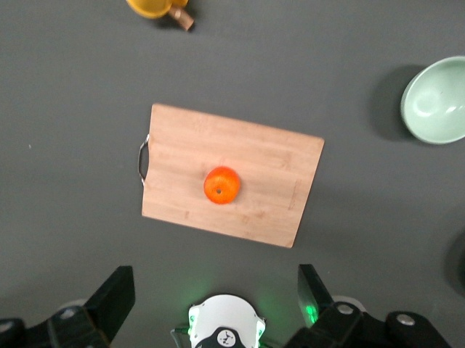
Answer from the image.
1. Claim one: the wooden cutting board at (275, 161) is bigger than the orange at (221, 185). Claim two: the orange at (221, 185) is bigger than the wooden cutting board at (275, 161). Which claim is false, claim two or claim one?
claim two
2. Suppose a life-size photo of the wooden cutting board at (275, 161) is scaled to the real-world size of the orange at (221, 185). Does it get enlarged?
no
